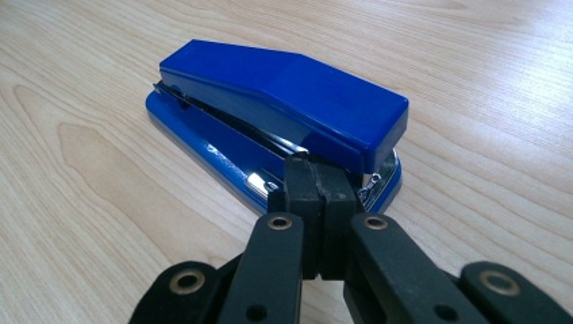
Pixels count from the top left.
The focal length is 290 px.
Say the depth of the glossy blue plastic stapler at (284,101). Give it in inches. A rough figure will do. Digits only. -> 4
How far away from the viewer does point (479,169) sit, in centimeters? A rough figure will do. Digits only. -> 13
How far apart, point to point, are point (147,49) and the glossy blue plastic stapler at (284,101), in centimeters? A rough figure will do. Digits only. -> 16
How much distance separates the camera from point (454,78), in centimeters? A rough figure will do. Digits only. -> 16
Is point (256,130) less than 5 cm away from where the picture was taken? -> Nope
